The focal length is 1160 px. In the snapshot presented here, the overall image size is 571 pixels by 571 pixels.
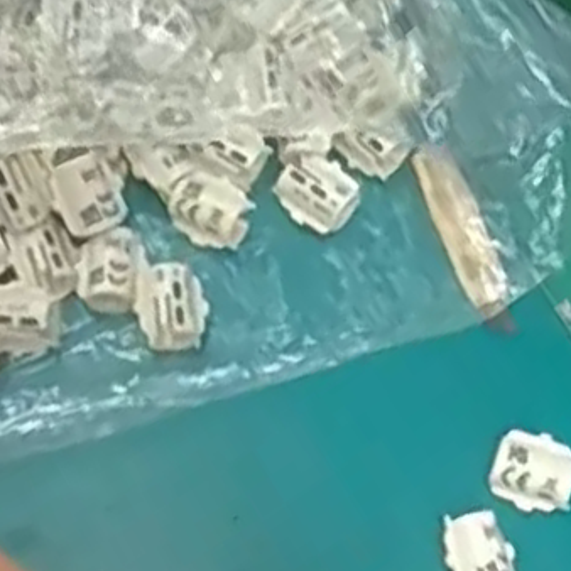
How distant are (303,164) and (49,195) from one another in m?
0.07

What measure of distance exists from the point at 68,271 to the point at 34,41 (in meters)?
0.06

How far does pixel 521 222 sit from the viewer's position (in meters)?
0.32

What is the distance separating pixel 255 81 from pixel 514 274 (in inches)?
3.69

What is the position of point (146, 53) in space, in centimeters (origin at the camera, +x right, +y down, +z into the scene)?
(-4.0, -6.7, 34.0)

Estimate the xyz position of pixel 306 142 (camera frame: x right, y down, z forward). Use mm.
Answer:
(6, -42, 342)

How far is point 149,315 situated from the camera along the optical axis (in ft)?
1.06

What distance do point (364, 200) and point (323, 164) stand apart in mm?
16

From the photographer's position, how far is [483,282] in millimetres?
327

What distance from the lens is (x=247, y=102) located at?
343 mm

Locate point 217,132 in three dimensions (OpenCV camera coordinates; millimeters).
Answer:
(-20, -44, 342)

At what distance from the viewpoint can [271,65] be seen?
340 mm

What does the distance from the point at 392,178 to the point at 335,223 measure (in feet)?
0.08

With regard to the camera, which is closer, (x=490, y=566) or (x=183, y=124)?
(x=490, y=566)

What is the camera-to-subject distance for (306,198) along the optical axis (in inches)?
13.28

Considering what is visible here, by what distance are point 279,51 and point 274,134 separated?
24mm

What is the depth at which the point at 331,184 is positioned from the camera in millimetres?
337

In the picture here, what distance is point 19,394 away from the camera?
0.32 meters

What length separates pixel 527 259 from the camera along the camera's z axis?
12.50 inches

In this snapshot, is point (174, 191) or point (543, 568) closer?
point (543, 568)
